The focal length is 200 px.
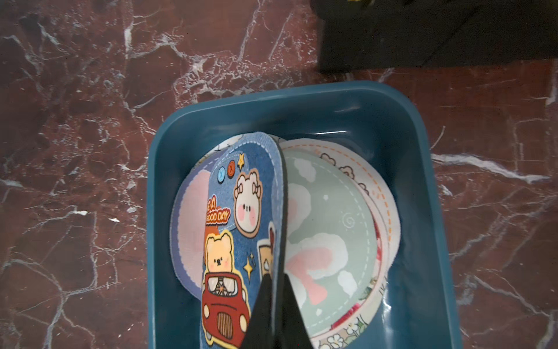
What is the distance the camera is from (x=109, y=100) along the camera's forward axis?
0.28 m

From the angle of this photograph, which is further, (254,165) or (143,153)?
(143,153)

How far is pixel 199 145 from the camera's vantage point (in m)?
0.23

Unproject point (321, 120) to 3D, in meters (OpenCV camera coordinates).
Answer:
(0.053, -0.052, 0.216)

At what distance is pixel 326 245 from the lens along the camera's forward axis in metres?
0.20

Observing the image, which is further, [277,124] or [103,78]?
[103,78]

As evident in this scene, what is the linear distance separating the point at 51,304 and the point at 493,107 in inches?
23.80

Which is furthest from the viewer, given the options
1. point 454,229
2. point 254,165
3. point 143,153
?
point 143,153

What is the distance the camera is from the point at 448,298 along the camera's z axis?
147mm

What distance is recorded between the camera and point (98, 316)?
0.26m

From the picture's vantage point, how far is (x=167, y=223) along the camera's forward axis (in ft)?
0.64

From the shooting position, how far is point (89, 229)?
0.27 metres

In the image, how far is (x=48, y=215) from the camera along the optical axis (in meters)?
0.28

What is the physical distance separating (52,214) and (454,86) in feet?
1.80

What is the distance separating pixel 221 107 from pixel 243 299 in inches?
5.85

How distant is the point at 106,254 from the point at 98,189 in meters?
0.08

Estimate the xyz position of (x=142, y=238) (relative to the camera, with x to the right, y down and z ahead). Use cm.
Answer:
(-17.3, 8.3, 25.9)

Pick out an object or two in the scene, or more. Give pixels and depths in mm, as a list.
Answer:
- blue bear coaster (235, 229): 146 mm
